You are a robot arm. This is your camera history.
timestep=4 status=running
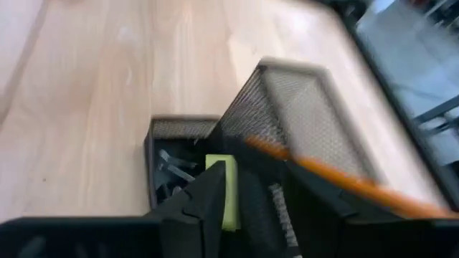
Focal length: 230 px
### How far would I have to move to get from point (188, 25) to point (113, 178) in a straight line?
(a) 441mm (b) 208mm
b

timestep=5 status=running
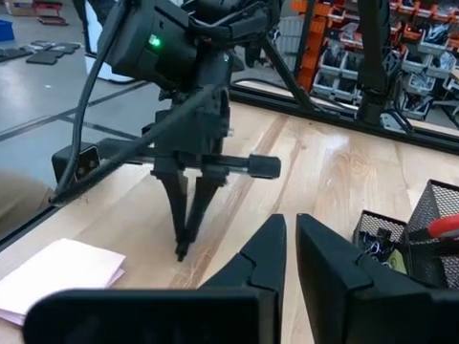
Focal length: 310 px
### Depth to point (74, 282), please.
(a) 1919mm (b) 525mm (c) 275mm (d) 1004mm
c

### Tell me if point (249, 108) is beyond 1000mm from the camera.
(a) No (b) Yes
a

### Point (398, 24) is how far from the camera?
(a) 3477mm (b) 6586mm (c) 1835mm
c

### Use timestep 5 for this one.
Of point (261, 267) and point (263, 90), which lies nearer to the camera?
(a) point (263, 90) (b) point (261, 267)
b

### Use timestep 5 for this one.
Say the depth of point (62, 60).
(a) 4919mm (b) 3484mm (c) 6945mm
b

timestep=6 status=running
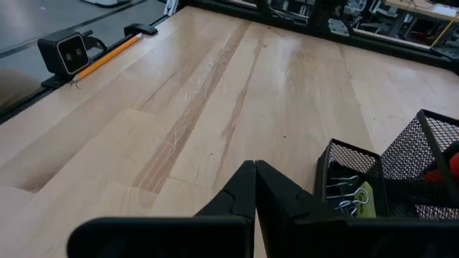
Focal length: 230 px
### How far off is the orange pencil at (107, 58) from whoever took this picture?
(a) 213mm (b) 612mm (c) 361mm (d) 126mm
c

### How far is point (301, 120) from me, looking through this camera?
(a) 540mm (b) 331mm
b

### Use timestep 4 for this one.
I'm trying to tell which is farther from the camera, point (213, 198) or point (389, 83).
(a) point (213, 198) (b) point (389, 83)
b

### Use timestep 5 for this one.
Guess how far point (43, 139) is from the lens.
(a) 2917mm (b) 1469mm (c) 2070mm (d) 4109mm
c

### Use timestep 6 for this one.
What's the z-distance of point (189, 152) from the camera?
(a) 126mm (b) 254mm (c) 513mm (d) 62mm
b

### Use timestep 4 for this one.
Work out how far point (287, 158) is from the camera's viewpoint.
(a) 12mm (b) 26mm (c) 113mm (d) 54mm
c

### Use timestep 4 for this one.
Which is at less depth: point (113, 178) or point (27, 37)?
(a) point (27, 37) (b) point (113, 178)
b

